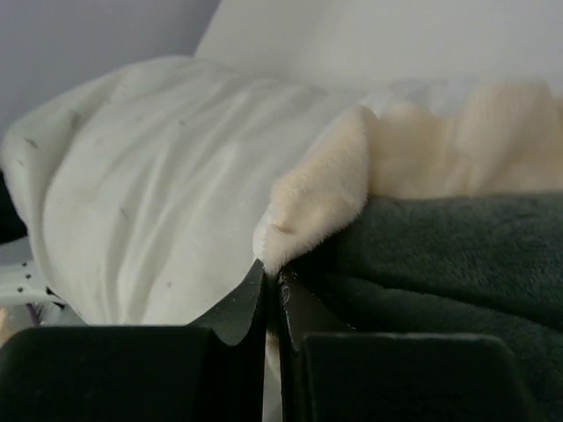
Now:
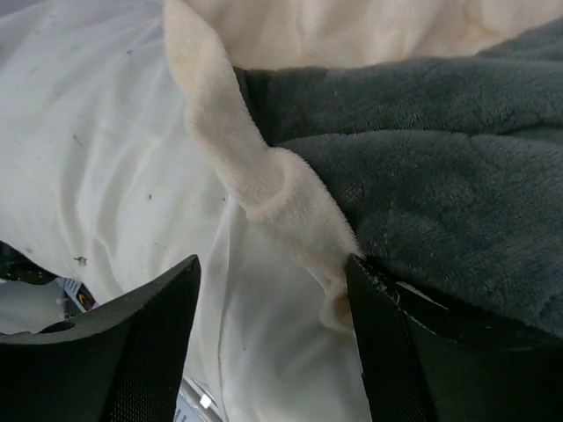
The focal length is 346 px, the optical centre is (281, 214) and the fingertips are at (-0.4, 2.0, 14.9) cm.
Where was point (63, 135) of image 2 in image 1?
[114, 211]
